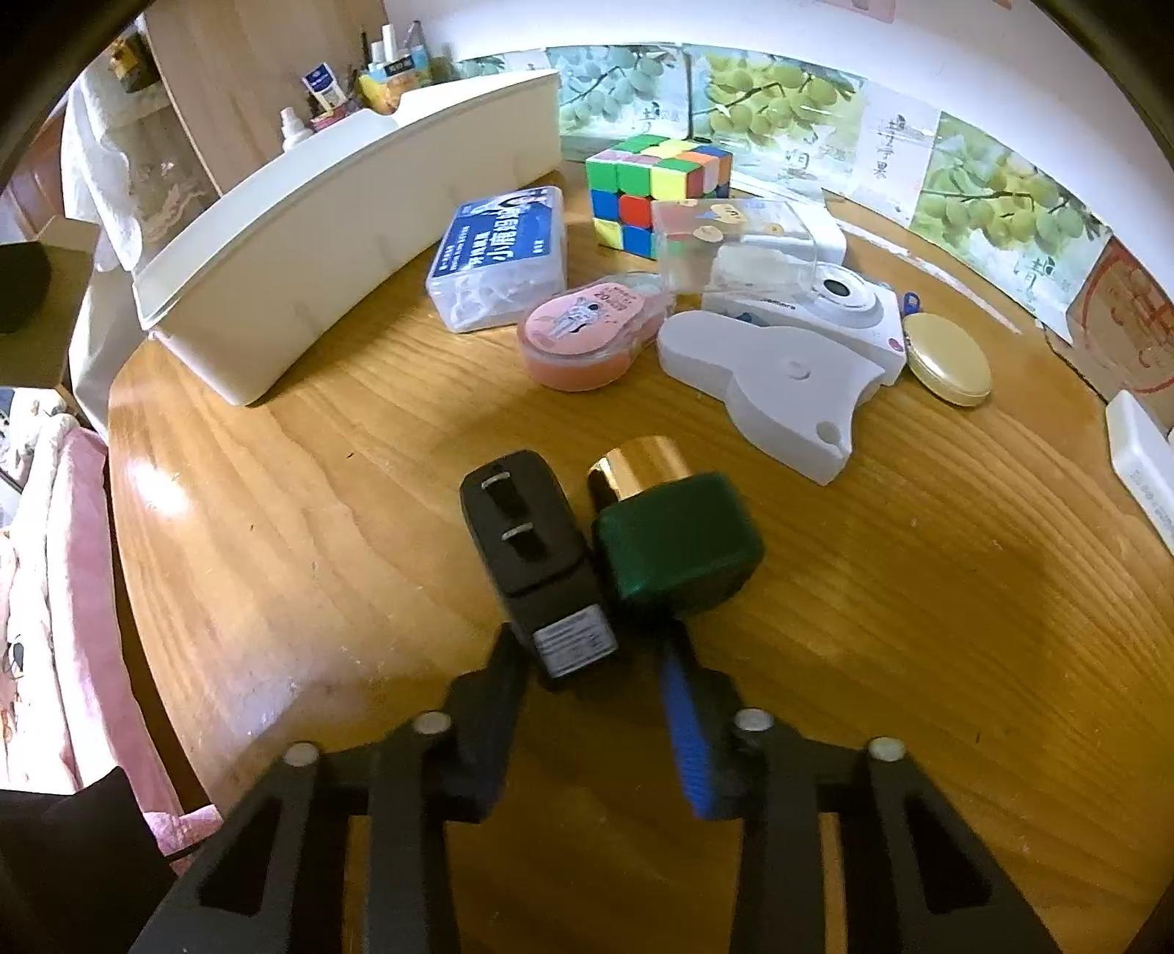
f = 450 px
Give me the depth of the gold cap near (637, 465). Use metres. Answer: 0.114 m
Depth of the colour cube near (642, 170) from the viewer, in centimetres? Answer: 15.9 cm
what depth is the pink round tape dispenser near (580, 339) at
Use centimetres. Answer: 15.8 cm
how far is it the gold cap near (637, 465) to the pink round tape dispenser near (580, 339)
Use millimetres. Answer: 70 mm
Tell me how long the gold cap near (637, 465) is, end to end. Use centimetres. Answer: 2.6 cm
